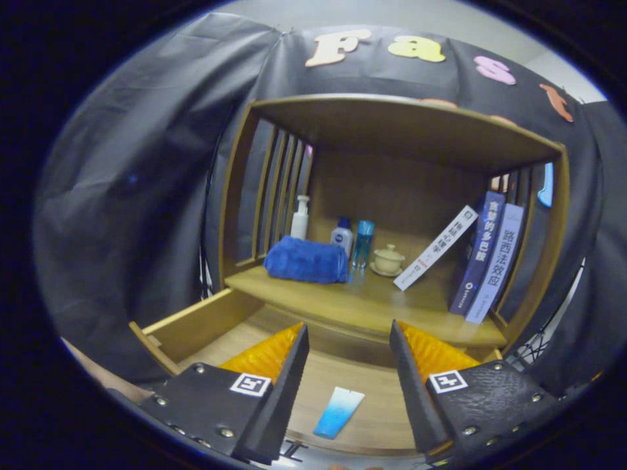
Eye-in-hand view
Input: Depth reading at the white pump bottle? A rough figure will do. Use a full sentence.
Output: The distance from the camera to the white pump bottle comes out to 58 centimeters.
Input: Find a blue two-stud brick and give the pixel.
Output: I can't find the blue two-stud brick in this picture.
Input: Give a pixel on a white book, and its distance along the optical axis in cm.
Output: (x=436, y=247), 38 centimeters
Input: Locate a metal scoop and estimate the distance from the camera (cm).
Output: I can't find the metal scoop in this picture.
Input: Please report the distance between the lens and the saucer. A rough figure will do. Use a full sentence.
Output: Measured from the camera, the saucer is 49 centimeters away.
